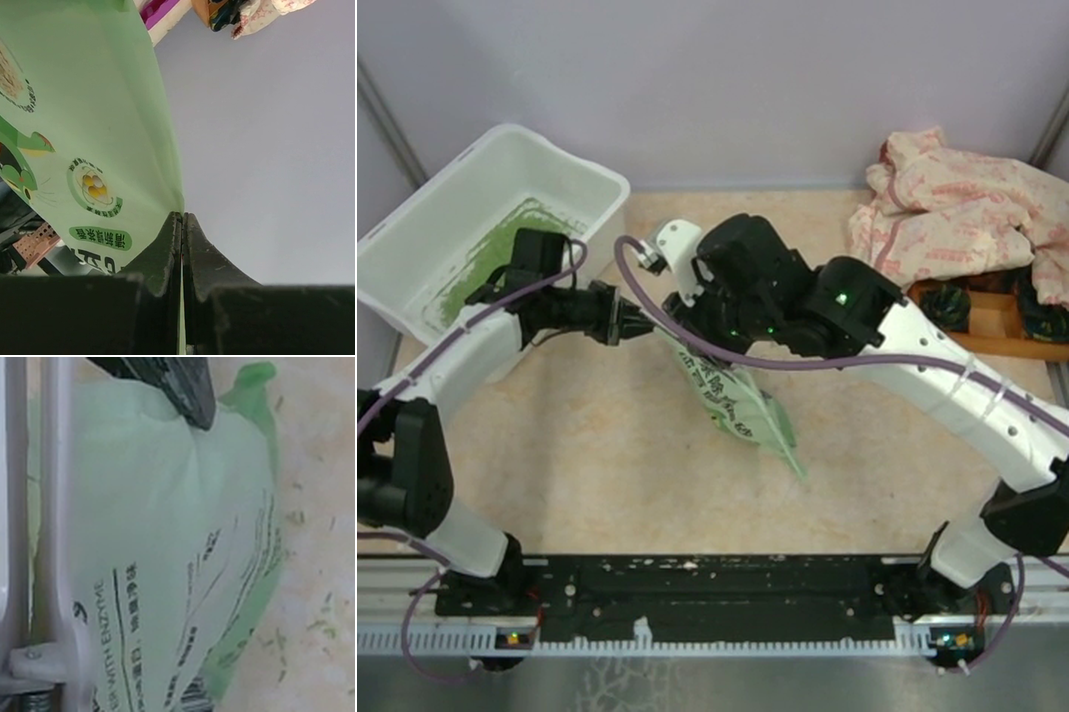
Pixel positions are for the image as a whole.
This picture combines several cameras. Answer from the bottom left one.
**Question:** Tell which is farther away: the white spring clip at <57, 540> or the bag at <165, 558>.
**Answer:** The bag, by depth.

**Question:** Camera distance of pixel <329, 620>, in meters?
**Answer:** That's 0.458 meters.

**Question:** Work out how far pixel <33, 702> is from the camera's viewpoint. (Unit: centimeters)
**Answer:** That's 14.7 centimeters.

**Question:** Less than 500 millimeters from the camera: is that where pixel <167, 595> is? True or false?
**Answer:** True.

